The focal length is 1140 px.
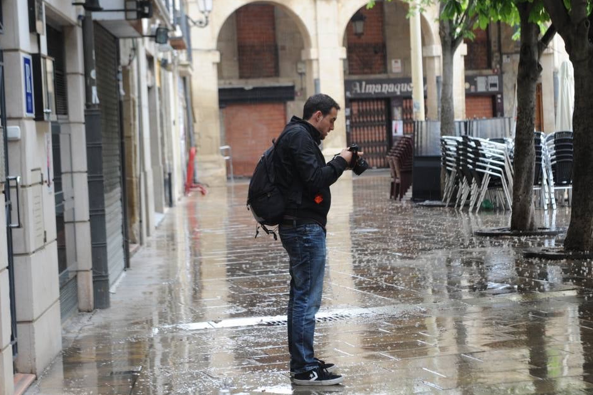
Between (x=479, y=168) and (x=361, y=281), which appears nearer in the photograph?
(x=361, y=281)

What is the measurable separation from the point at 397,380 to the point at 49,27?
14.6ft

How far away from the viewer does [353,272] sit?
11.5 meters

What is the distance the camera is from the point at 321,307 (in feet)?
30.3

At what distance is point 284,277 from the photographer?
37.2ft

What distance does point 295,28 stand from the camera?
39.3 m

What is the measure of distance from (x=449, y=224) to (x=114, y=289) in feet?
21.2

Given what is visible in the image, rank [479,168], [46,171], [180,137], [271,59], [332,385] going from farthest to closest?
[271,59]
[180,137]
[479,168]
[46,171]
[332,385]

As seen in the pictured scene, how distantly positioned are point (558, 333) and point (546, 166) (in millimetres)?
10598

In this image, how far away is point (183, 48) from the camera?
2476 cm

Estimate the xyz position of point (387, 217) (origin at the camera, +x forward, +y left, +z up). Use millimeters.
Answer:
(18308, -1468, -328)

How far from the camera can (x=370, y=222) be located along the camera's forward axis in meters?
17.6

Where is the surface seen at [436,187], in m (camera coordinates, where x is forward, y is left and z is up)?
(20.89, -2.58, 0.18)

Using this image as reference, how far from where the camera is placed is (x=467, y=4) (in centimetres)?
1730

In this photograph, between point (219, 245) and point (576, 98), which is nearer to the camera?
point (576, 98)

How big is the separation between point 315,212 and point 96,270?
409 cm

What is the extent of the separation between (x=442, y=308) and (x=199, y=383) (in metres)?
2.80

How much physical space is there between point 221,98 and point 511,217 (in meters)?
24.3

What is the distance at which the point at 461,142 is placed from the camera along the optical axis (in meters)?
18.8

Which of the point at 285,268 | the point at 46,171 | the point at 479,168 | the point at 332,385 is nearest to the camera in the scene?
the point at 332,385

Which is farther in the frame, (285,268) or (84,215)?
(285,268)

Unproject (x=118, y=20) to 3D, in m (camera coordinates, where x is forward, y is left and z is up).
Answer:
(11.80, 1.83, 1.83)

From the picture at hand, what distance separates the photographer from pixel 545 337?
24.1 feet
